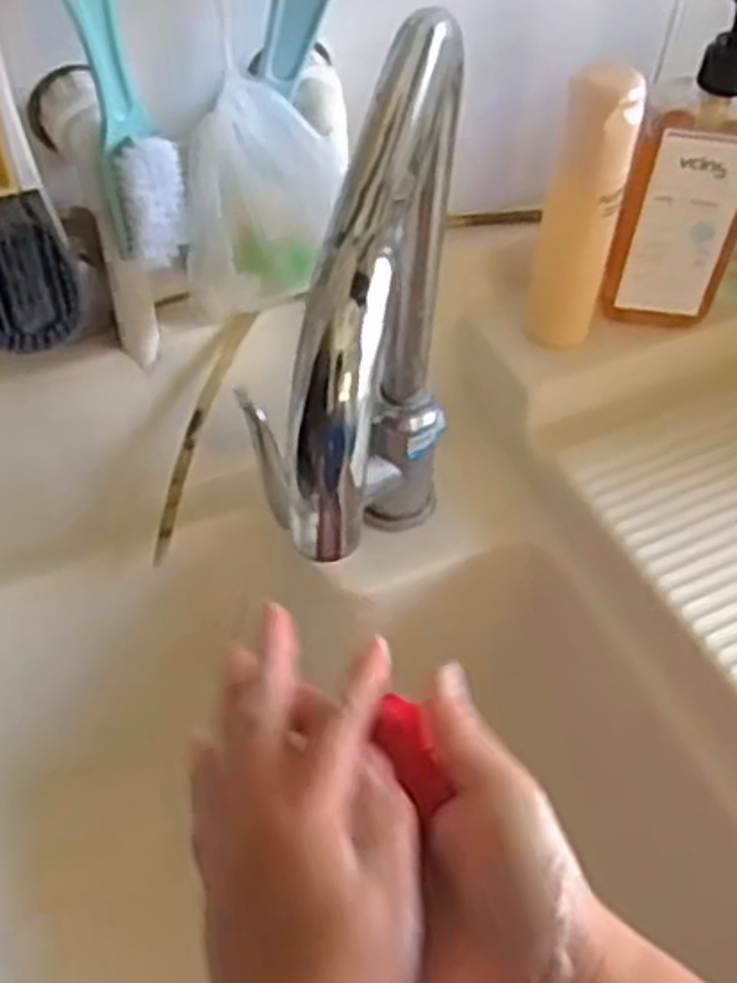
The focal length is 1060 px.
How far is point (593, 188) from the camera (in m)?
0.569
